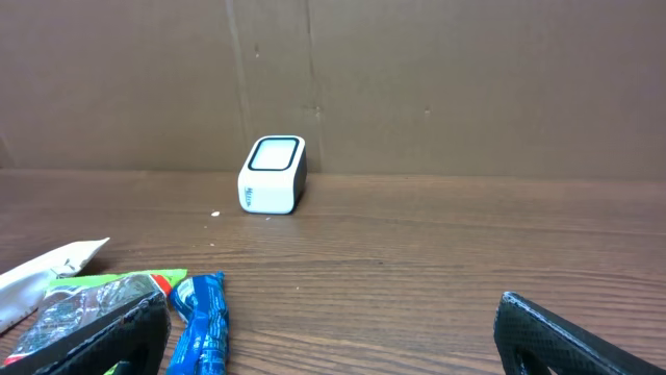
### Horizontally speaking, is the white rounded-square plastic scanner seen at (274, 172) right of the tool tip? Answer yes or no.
No.

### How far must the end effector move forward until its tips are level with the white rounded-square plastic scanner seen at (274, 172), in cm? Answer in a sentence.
Measured along the approach axis, the fingertips are short of the white rounded-square plastic scanner seen at (274, 172) by 41.0 centimeters.

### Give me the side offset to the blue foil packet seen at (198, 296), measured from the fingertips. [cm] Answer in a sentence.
Relative to the jaws, the side-to-side position of the blue foil packet seen at (198, 296) is 12.1 centimeters to the left.

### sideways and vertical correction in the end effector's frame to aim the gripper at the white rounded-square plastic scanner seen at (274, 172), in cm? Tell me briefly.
Shift 8.9 centimeters to the left and 12.6 centimeters down.

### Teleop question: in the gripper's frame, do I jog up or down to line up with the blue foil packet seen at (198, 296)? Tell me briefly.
Shift down.

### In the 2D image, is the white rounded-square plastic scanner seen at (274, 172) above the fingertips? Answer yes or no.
Yes.

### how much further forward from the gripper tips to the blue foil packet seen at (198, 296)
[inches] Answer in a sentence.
The fingertips would come level with the blue foil packet seen at (198, 296) after a forward move of 6.4 inches.

